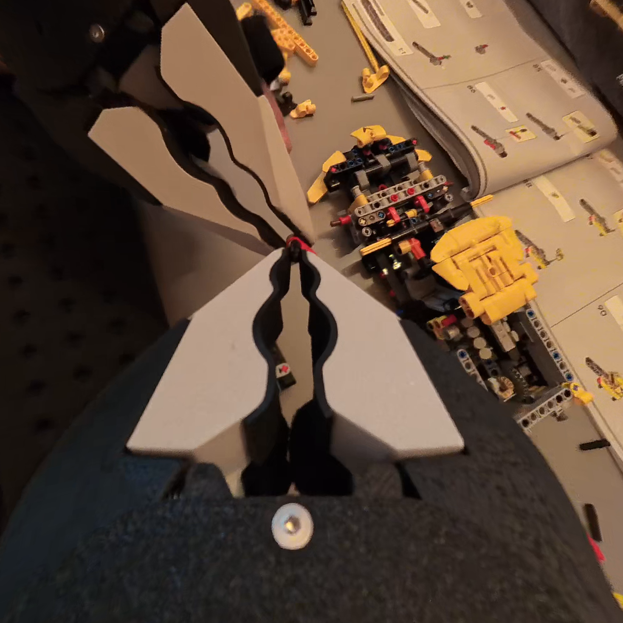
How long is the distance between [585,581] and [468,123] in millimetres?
333

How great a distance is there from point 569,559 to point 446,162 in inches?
12.77

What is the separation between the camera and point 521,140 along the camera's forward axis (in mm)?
308

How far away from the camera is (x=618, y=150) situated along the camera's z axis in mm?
367

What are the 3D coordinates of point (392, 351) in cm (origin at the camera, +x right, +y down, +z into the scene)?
(2.0, 1.0, 8.7)

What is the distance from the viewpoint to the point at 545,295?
0.990ft

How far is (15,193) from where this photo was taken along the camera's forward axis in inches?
7.93

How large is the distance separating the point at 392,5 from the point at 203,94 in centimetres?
33.0

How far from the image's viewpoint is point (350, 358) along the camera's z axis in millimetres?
85

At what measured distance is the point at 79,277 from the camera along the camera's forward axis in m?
0.202

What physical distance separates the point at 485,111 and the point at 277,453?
347mm

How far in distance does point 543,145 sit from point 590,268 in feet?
0.397

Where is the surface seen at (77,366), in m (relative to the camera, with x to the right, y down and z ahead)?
(-0.134, 0.031, 0.193)

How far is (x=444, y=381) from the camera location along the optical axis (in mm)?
79

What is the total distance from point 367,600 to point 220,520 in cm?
2.2

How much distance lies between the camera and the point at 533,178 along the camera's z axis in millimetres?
324

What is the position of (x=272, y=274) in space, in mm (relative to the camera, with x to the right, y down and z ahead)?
(-13, -13, 115)

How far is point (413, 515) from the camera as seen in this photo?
0.175 ft
